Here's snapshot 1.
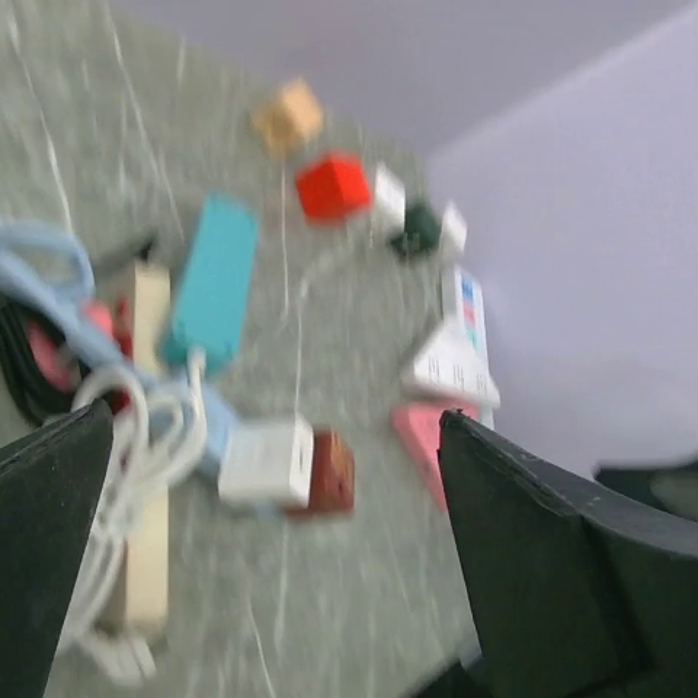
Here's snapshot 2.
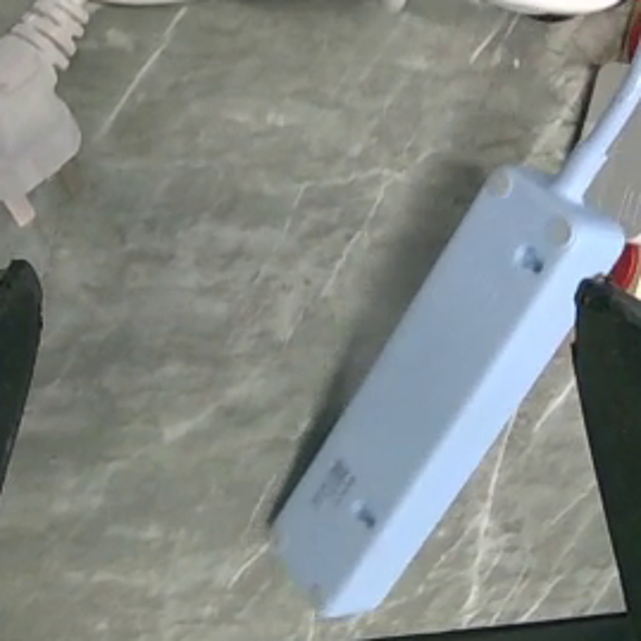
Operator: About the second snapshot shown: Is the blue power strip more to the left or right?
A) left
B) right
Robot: B
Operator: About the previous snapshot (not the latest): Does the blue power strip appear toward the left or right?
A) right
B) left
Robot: B
